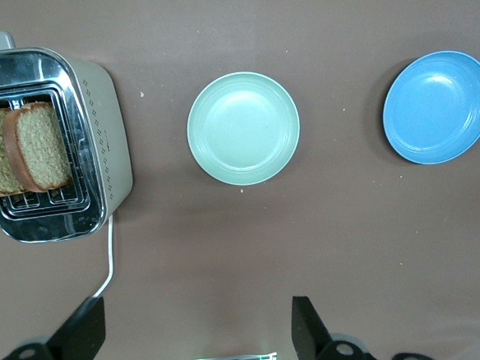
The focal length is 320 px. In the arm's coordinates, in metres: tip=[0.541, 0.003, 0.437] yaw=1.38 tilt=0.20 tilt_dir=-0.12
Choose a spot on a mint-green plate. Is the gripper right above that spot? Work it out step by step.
Mint-green plate: pixel (243, 121)
Going straight down, the gripper lands at: (210, 148)
Gap right in the image ≈ 0.062 m
Gap up in the image ≈ 0.049 m
Image right, in the arm's axes = (cos(yaw), sin(yaw)) = (cos(1.38), sin(1.38)) = (0.190, 0.982)
Image up, in the arm's axes = (-sin(yaw), cos(yaw)) = (-0.982, 0.190)
Move = gap right × image right + gap up × image up = 0.062 × (0.190, 0.982) + 0.049 × (-0.982, 0.190) = (-0.036, 0.070) m
Target = tip + move = (0.541, 0.003) + (-0.036, 0.070) = (0.505, 0.073) m
Length of the move = √((-0.036)² + 0.070²) = 0.079 m
Lined up (within 0.02 m)? 0.079 ≥ 0.02, so no
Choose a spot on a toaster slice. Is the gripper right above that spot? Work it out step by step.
Toaster slice: pixel (33, 140)
Going straight down, the gripper lands at: (210, 148)
Gap right in the image ≈ -0.207 m
Gap up in the image ≈ 0.053 m
Image right, in the arm's axes = (cos(yaw), sin(yaw)) = (cos(1.38), sin(1.38)) = (0.190, 0.982)
Image up, in the arm's axes = (-sin(yaw), cos(yaw)) = (-0.982, 0.190)
Move = gap right × image right + gap up × image up = -0.207 × (0.190, 0.982) + 0.053 × (-0.982, 0.190) = (-0.091, -0.193) m
Target = tip + move = (0.541, 0.003) + (-0.091, -0.193) = (0.450, -0.190) m
Length of the move = √((-0.091)² + (-0.193)²) = 0.213 m
Lined up (within 0.02 m)? 0.213 ≥ 0.02, so no
